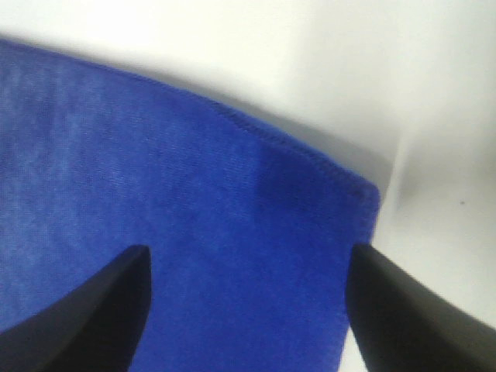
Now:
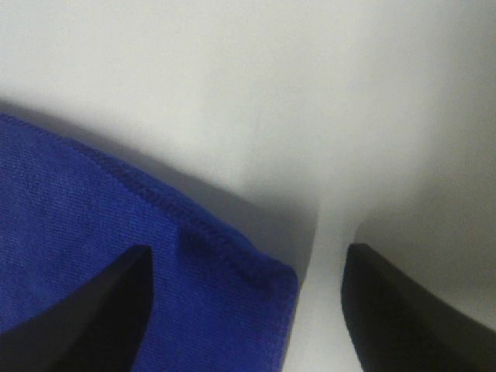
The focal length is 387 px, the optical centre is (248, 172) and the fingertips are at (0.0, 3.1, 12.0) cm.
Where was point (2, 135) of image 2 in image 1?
[123, 92]
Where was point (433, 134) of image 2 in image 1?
out of view
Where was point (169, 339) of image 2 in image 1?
[263, 254]
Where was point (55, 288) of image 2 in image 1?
[169, 217]
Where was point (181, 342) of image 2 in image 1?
[274, 257]
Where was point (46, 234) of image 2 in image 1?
[162, 172]
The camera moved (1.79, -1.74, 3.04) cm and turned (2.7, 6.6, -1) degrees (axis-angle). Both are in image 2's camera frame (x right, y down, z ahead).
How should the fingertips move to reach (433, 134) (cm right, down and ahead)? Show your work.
Match in image 1: out of view, so can't triangulate
Estimated depth ≈ 12.3 cm
Right of the camera = (x − centre x) × depth / focal length = (433 − 248) × 12.3 / 387 = 5.9 cm
Down from the camera = (y − centre y) × depth / focal length = (134 − 172) × 12.3 / 387 = -1.2 cm
Offset = (right, down, depth) − fingertips = (5.9, -1.2, 12.3) − (0.0, 3.1, 12.0) = (5.9, -4.3, 0.3) cm
Is that point where the fingertips would close? no
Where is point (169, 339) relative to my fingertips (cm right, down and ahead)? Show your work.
Match in image 1: (263, 254)
Lens distortion: small
Corrected for the turn = (263, 254) rotated by (-2.7, -6.6, 1) degrees = (217, 273)
Shift in y = 273 − 339 = -66 px
Pixels from centre = 273 − 172 = 101 px
Depth = (focal length × move down − pixels from centre × move ahead) / shift = (387 × (-1.74) − 101 × 3.04) / (-66) = (-673.38 − 307.04) / (-66) = -980.42 / (-66) = 14.9 cm
Right of the camera = (x − centre x) × depth / focal length = (169 − 248) × 14.9 / 387 = -3.0 cm
Down from the camera = (y − centre y) × depth / focal length = (339 − 172) × 14.9 / 387 = 6.4 cm
Offset = (right, down, depth) − fingertips = (-3.0, 6.4, 14.9) − (0.0, 3.1, 12.0) = (-3.0, 3.3, 2.9) cm
Is that point where the fingertips would close? no
